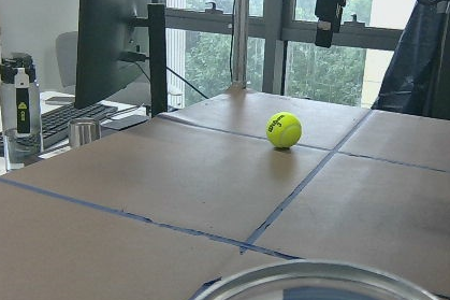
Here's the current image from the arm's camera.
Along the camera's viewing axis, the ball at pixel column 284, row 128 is 91.9 cm out.
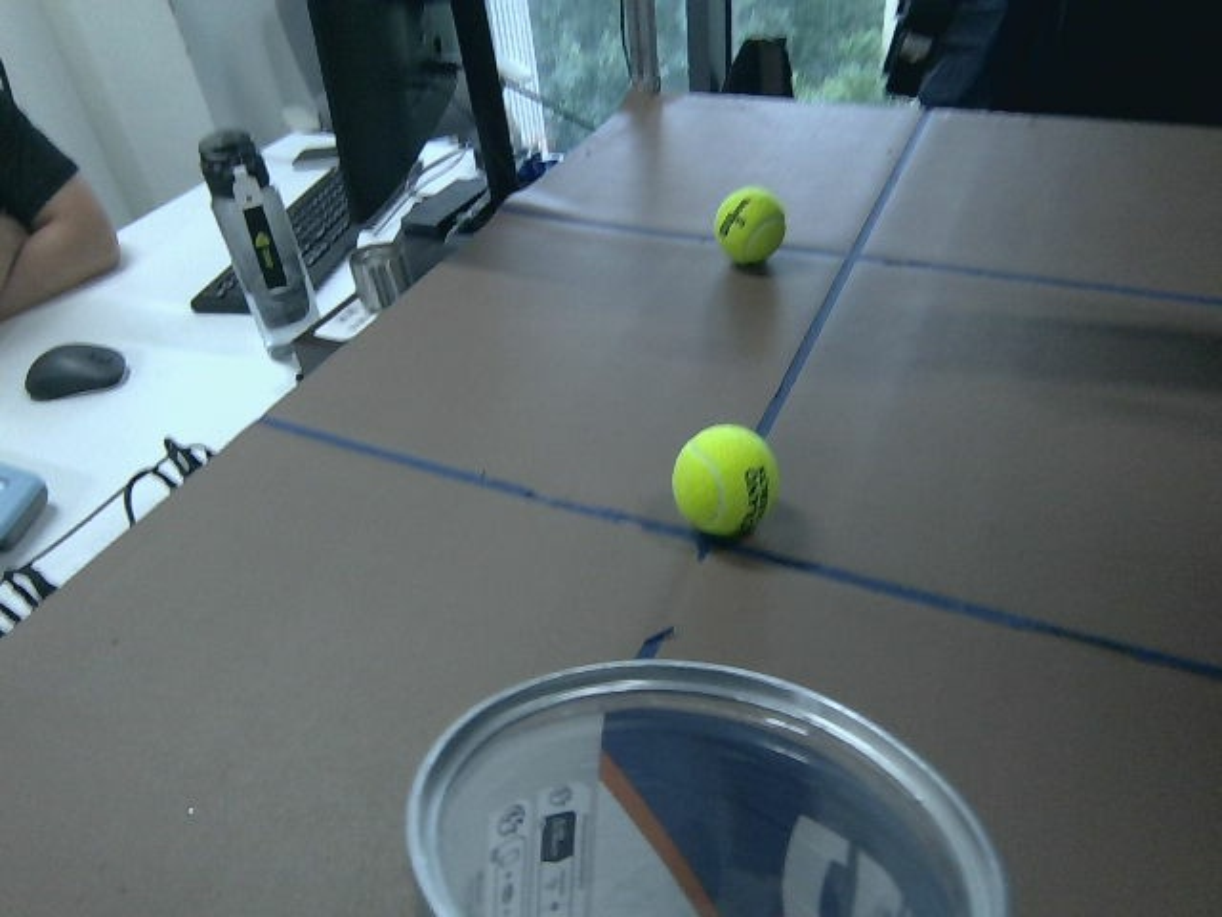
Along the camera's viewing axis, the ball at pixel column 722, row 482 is 55.8 cm out.
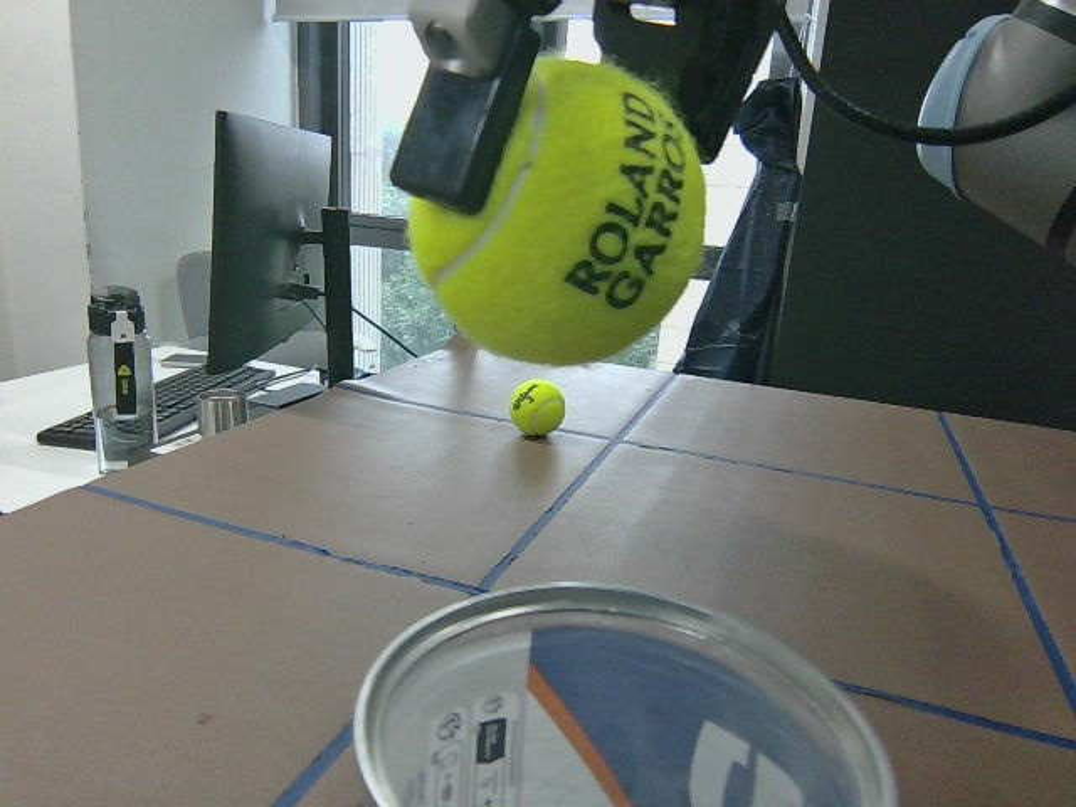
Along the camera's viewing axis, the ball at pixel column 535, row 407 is 91.4 cm out.
